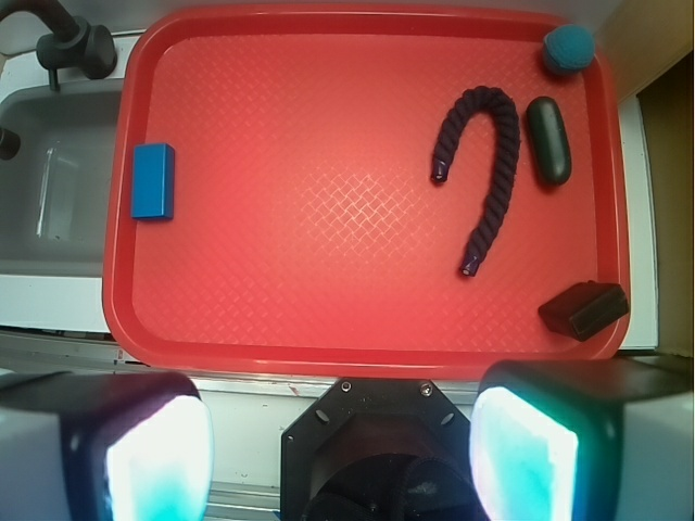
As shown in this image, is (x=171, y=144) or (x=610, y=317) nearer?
(x=610, y=317)

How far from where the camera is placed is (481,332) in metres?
0.278

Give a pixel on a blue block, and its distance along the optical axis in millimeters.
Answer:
(152,179), 286 millimeters

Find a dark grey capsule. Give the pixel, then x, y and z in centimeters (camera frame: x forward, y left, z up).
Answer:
[548, 138], at (27.6, -17.5, 10.2)

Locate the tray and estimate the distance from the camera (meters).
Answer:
(326, 327), 0.283 meters

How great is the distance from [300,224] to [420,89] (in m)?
0.156

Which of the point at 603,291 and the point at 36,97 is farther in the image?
the point at 36,97

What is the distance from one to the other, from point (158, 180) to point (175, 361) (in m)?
0.145

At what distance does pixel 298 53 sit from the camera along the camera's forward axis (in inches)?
12.12

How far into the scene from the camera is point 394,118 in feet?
0.985

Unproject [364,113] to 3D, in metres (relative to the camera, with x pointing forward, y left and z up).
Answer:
(0.301, -0.029, 0.129)

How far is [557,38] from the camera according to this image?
0.912 ft

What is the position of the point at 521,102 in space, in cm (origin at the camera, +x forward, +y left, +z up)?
(29.9, -16.6, 14.1)

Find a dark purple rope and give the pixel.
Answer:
[506,164]

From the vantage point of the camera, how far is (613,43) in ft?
0.928

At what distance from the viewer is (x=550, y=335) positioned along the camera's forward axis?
27.5 cm

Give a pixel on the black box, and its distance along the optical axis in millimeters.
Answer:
(583,310), 235 millimeters

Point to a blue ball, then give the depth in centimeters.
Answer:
(569, 49), 27.5 centimeters

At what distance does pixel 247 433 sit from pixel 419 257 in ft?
0.647

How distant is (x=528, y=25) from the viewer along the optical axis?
0.292m

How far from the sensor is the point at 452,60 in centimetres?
30.5

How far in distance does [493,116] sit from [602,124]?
93 mm
